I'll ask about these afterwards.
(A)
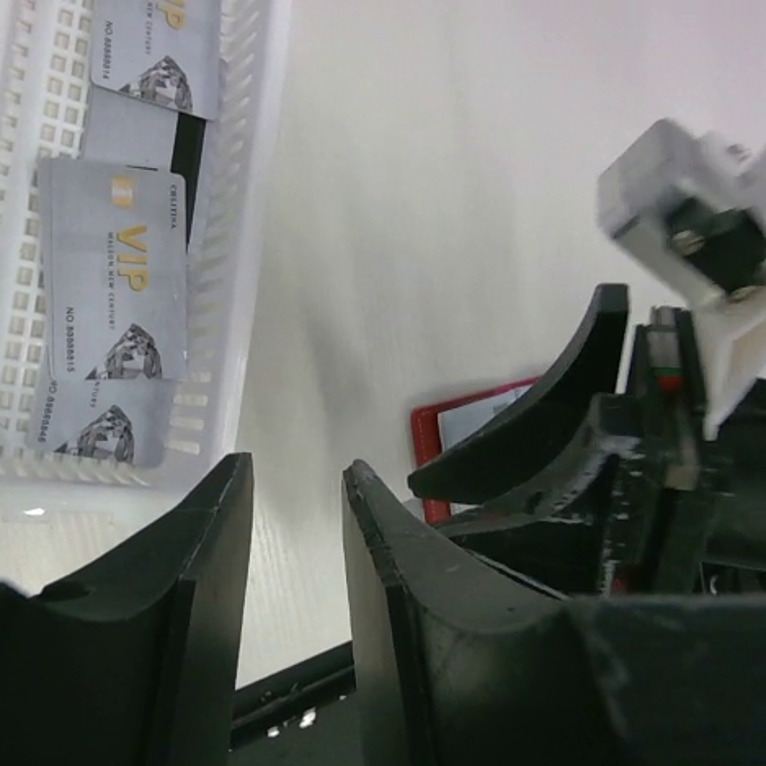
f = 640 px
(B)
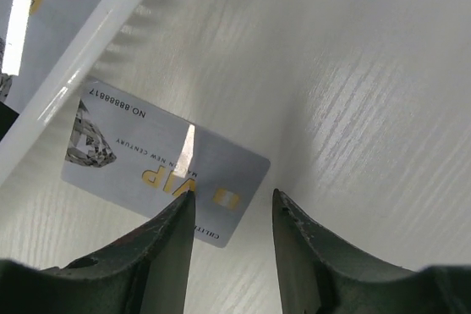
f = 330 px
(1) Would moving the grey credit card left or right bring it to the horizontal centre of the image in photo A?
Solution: right
